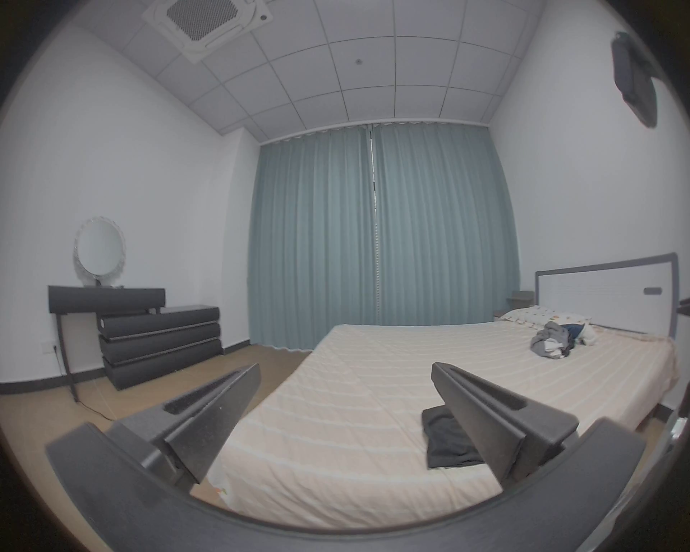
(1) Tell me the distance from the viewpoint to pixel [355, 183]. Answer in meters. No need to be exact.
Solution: 2.0
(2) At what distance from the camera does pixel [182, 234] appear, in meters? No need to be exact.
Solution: 1.6
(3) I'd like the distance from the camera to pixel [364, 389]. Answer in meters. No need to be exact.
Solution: 0.6
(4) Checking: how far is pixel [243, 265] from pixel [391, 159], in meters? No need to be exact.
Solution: 2.2
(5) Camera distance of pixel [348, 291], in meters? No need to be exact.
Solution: 2.0
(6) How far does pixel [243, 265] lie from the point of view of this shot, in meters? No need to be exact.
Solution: 2.2
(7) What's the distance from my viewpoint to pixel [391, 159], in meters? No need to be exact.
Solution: 2.0
